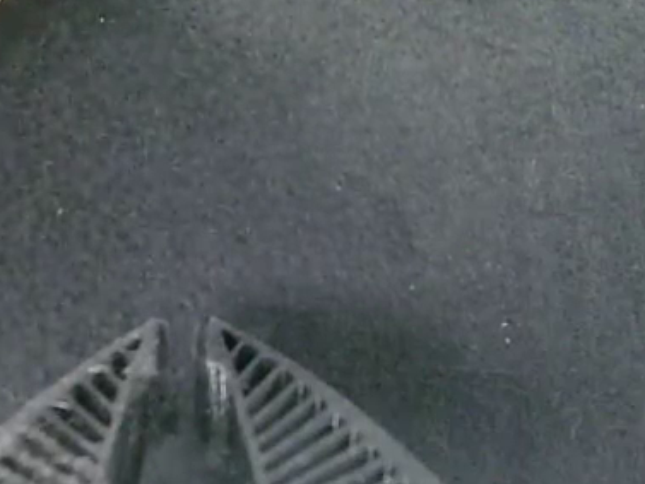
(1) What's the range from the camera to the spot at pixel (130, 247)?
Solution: That's 13.9 centimeters.
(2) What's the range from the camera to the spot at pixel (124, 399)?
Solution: That's 10.4 centimeters.
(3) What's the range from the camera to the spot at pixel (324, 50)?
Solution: That's 15.5 centimeters.
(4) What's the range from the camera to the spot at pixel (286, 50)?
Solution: That's 15.3 centimeters.
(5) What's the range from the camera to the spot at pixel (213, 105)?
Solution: That's 14.8 centimeters.
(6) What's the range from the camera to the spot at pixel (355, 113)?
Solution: That's 15.2 centimeters.
